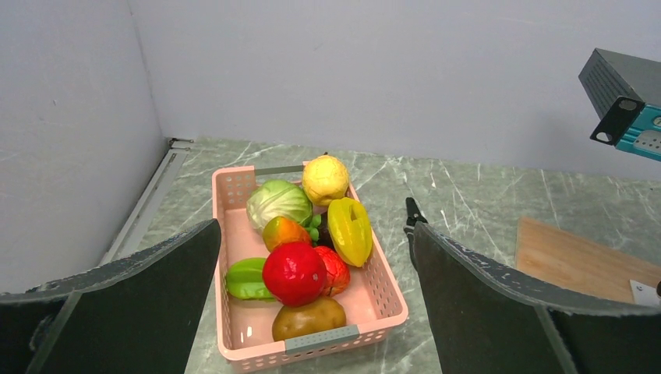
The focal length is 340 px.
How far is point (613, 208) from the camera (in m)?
0.689
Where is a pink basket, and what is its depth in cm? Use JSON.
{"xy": [372, 301], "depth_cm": 46.5}
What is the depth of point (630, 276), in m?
0.544
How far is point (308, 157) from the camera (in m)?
0.709
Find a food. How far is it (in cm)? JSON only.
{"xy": [317, 317], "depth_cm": 39.4}
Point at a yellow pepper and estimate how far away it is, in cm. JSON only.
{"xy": [350, 227], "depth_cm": 44.3}
